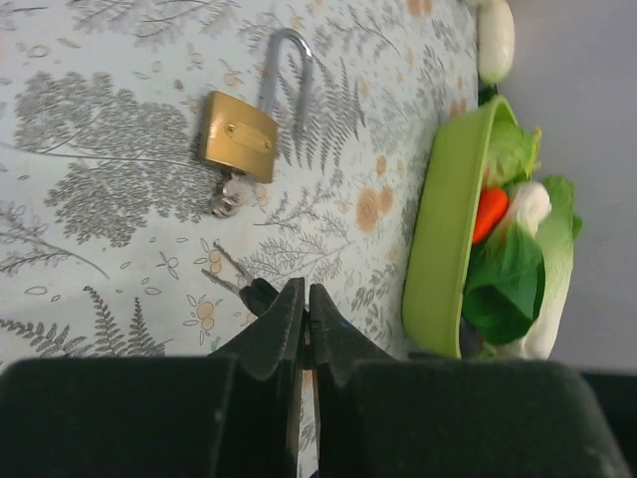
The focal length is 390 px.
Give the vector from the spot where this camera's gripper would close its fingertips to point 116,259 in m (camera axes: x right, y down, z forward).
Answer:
(-0.105, -0.009, 0.064)

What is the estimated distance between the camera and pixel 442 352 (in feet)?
1.448

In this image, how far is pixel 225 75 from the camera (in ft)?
0.853

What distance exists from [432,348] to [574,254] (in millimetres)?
373

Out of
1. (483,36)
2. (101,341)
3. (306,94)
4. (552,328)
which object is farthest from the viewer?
(483,36)

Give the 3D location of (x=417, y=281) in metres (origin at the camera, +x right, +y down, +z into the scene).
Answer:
(0.128, 0.046, 0.466)

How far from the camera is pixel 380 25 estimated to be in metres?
0.405

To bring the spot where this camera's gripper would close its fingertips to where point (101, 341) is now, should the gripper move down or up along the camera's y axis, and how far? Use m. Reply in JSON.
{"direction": "down", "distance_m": 0.035}

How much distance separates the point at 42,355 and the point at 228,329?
4.53 inches

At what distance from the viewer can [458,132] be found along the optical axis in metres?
0.489

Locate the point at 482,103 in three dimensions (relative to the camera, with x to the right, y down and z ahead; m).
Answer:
(0.295, -0.240, 0.667)

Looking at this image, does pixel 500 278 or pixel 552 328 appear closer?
pixel 500 278

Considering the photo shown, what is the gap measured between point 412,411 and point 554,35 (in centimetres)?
76.7

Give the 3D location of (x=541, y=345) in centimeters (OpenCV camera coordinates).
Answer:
(27.8, 12.3, 46.4)

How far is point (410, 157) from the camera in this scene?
47.7cm

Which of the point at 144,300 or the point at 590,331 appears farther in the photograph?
the point at 590,331

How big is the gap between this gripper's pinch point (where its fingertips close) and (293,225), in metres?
0.177

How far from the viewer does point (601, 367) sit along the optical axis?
653 mm

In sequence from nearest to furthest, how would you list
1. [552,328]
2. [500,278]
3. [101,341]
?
[101,341]
[500,278]
[552,328]

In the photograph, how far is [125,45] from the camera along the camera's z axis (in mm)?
209

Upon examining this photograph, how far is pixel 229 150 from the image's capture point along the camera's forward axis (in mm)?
247

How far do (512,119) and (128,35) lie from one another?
1.634ft

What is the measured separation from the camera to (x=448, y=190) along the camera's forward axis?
467mm

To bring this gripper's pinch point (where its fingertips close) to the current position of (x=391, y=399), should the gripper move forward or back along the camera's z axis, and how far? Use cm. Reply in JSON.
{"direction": "back", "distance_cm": 11.8}

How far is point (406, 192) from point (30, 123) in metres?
0.387

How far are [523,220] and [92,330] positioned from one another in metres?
0.483

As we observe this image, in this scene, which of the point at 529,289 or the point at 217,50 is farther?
the point at 529,289
